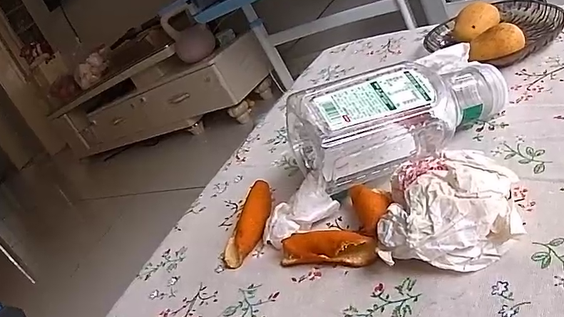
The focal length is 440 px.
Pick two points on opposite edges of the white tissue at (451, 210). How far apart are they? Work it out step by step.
Physical span ≈ 7.0 cm
Edge pixels: (387, 210), (518, 210)
Span in the image = 518 - 387 = 131 px
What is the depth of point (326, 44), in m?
1.697
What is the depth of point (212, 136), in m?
1.824
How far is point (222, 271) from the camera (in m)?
0.303
